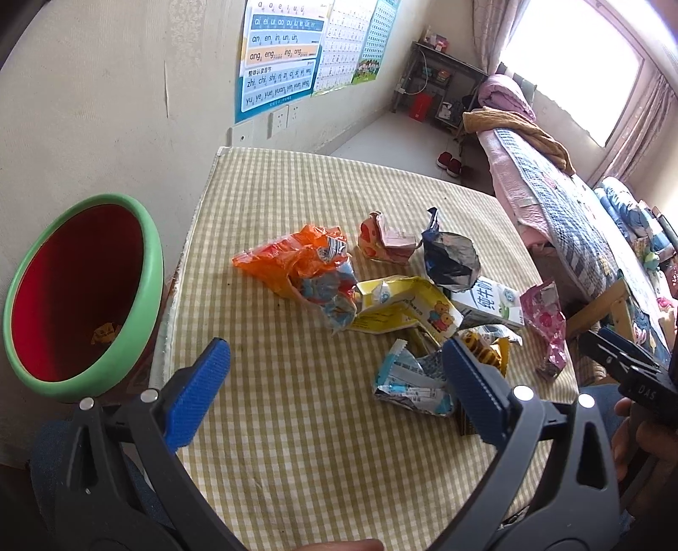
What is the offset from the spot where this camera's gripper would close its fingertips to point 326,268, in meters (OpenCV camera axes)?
(-0.007, -0.033, 0.055)

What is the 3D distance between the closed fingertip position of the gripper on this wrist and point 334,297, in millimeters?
68

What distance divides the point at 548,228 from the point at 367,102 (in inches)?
54.30

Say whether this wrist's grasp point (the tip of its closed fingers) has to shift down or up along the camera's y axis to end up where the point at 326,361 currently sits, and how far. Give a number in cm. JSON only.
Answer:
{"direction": "down", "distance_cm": 4.6}

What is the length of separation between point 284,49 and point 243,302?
0.674 metres

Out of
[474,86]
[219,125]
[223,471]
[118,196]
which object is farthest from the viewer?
[474,86]

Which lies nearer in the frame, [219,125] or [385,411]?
[385,411]

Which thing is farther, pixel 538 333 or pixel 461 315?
pixel 538 333

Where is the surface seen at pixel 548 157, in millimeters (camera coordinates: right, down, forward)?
(1205, -616, 1024)

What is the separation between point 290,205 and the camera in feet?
1.037

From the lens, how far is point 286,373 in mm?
199

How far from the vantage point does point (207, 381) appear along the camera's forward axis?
3.29 inches

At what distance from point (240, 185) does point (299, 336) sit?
0.219m

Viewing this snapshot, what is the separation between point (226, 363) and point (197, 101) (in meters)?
0.524

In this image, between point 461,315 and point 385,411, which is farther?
point 461,315

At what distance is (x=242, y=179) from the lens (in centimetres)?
32.7

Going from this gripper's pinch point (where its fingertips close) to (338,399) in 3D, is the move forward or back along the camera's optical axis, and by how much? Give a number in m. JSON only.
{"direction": "forward", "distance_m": 0.064}

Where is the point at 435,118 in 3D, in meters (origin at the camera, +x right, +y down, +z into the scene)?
(0.919, -1.382, 2.041)

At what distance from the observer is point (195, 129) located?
1.432 feet

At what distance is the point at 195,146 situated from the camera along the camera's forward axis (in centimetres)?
46.5

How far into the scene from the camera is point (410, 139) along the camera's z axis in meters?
1.686

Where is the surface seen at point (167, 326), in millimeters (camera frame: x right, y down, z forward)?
(-151, 53, 192)

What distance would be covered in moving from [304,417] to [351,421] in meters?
0.038

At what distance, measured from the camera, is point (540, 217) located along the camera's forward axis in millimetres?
447

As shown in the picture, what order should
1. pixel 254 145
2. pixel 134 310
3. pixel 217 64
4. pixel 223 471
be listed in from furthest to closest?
pixel 254 145
pixel 217 64
pixel 134 310
pixel 223 471

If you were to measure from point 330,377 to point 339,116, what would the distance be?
124.8cm

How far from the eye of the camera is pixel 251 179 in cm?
33.2
